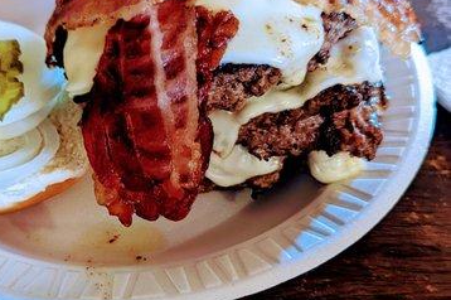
(1) Between the beef patty at x=314, y=131 and the burger at x=223, y=54, what's the distance? A rough figure will do.
Solution: 61 mm
(2) How far from the camera would you say the burger at x=223, y=54 is? A rough figure will do.
Solution: 454 mm
(3) The beef patty at x=314, y=131 — depth? A rough figure will do.
Solution: 486 mm
